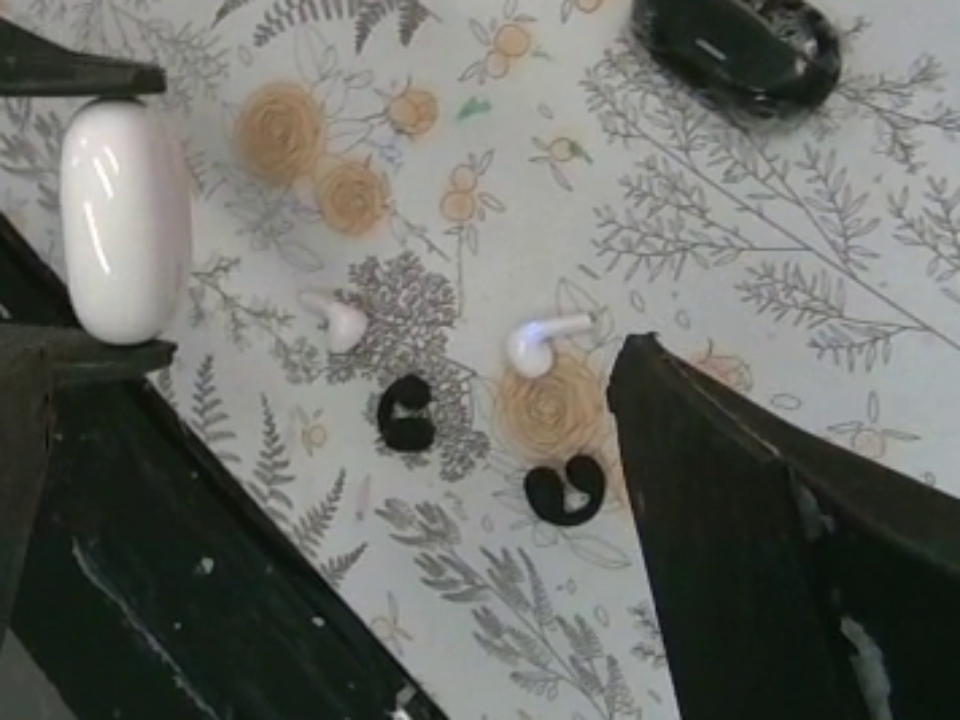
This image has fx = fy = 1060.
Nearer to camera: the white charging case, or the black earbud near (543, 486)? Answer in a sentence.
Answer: Depth-wise, of the white charging case and the black earbud near (543, 486), the nearer is the white charging case.
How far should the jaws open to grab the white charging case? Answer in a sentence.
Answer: The white charging case is approximately 2.6 cm in width.
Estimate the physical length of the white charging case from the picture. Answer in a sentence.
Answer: In the real world, the longest dimension of the white charging case is about 5.1 cm.
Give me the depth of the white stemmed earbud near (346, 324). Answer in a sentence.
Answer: The camera sees the white stemmed earbud near (346, 324) at a depth of 38.4 cm.
